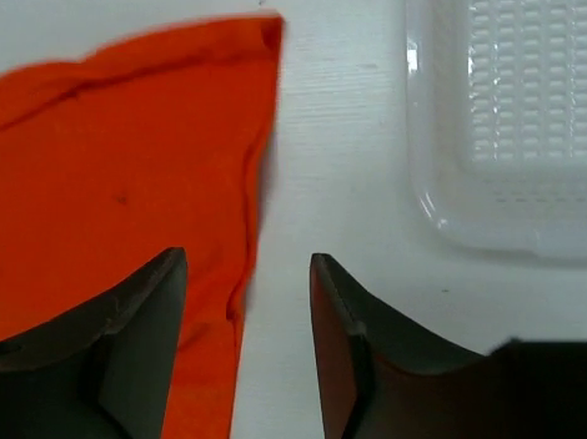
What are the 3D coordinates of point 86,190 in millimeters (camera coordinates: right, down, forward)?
(-179, -25, 412)

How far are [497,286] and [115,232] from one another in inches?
11.99

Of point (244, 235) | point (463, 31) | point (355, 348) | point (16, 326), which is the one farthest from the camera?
point (16, 326)

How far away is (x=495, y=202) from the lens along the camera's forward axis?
1.157 feet

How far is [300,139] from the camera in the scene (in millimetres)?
375

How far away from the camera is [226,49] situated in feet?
1.242

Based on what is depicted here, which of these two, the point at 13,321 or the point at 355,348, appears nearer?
the point at 355,348

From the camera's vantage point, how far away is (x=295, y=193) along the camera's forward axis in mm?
379

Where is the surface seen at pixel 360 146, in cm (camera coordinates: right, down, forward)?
(4.9, -5.5, 36.7)

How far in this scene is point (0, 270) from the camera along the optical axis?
17.17 inches

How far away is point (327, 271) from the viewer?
0.126 m

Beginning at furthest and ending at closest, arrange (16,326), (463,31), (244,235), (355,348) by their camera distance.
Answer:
(16,326) → (244,235) → (463,31) → (355,348)

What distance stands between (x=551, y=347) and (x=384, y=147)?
1.103ft

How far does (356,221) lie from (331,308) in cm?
27.6

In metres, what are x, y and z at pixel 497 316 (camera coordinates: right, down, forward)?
(0.146, 0.069, 0.359)

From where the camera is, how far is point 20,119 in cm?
41.8

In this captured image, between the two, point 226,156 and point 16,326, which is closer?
point 226,156

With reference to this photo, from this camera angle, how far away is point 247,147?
15.04 inches

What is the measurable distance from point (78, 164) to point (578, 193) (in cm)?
38.8

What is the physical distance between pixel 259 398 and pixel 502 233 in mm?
226

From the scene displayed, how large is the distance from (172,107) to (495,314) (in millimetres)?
292

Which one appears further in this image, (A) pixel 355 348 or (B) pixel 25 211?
(B) pixel 25 211

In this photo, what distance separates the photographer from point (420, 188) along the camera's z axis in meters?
0.319
